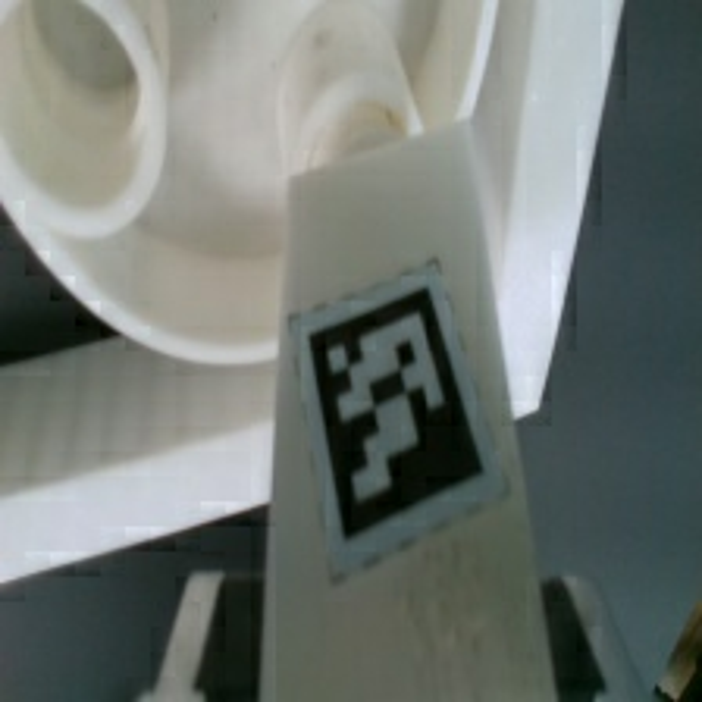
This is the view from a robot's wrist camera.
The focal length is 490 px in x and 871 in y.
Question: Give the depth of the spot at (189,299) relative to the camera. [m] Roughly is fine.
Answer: approx. 0.12 meters

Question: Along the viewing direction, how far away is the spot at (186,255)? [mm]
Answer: approx. 132 millimeters

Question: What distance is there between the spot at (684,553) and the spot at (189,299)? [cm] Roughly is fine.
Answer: approx. 29 centimeters

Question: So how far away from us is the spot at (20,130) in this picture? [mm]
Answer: approx. 94 millimeters

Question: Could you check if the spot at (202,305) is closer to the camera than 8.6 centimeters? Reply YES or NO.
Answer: NO

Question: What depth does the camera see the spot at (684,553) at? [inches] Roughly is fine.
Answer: approx. 11 inches

